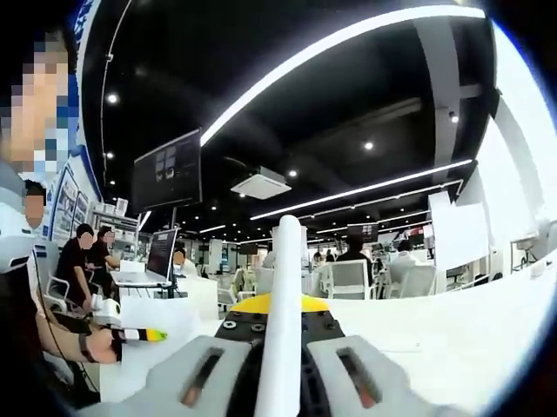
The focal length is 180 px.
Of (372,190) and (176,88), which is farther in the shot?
(372,190)

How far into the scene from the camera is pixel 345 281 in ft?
5.938

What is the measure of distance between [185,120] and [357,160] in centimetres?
320.9

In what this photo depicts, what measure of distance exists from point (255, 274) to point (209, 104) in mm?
2639

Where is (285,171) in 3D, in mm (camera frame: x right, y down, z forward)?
(145, -822, 3760)

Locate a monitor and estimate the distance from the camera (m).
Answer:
(162, 252), 0.750 m

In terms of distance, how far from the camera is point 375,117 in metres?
2.282

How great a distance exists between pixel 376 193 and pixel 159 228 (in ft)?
22.411

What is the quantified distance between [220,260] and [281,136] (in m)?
3.949

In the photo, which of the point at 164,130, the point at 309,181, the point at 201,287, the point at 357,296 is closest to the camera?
the point at 357,296

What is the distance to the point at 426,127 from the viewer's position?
2.132 m

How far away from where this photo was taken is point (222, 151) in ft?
10.160

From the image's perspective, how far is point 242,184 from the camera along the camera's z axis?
3564mm

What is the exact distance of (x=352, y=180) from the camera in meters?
4.063

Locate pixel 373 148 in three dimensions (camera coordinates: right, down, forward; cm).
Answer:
(177.9, -118.2, 296.9)

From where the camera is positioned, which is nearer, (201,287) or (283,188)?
(201,287)

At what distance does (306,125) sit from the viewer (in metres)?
2.605

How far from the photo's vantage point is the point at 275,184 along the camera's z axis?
3.591 meters

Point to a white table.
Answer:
[452, 339]
